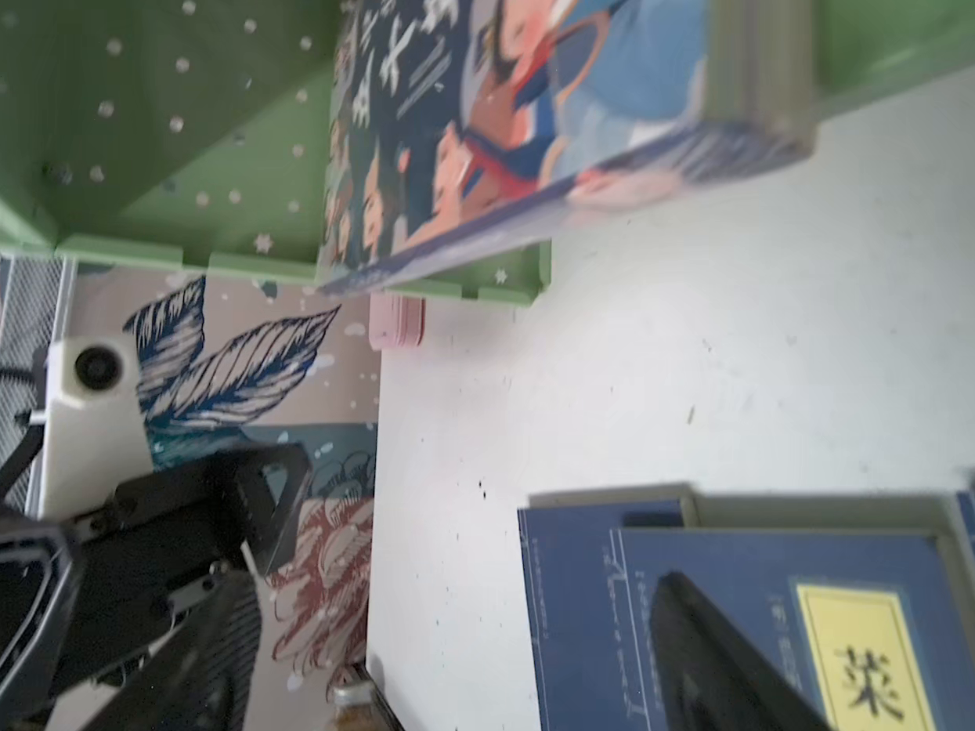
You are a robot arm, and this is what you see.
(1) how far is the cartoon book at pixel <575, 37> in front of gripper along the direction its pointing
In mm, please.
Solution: 46
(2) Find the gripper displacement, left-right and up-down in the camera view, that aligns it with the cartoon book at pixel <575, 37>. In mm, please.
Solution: 24 right, 83 up
